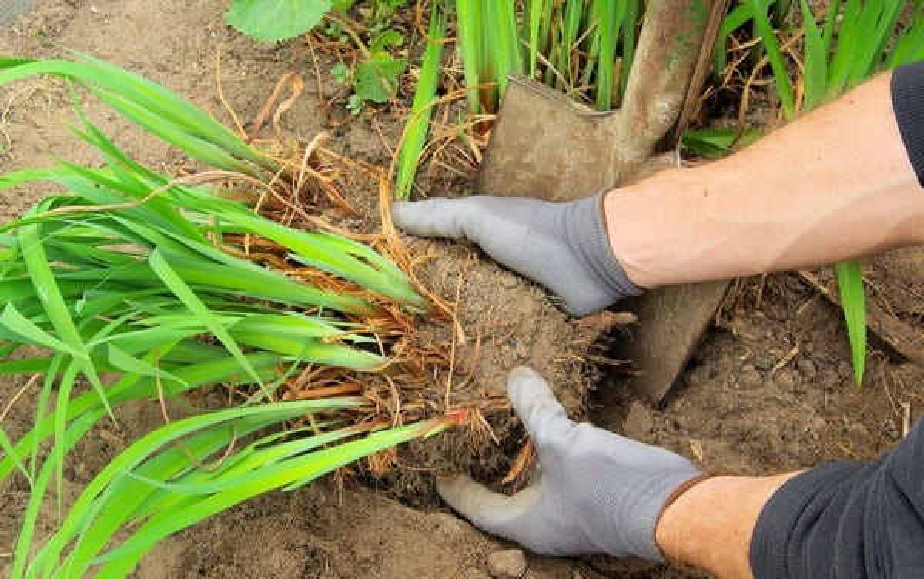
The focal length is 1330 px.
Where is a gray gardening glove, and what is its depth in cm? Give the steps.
Location: (576, 485)
Opposite edges: (438, 482), (690, 482)
Span in the image = 690 - 438 = 252 px
True span ≈ 19.4 cm
Depth = focal length · true span / span in the image = 1330 · 19.4 / 252 = 102.4 cm
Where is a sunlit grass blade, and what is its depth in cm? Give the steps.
Location: (853, 313)
Opposite edges: (849, 261), (860, 384)
Span in the image = √((860 - 849)² + (384 - 261)²) = 123 px
True span ≈ 9.6 cm
Depth = focal length · true span / span in the image = 1330 · 9.6 / 123 = 103.8 cm
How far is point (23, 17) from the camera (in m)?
1.26
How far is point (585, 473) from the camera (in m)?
1.01
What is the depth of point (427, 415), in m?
1.07
